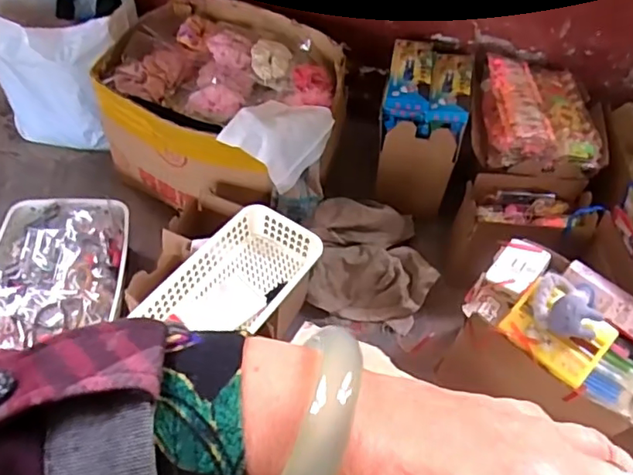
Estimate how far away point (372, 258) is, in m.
0.935
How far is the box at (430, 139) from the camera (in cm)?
105.4
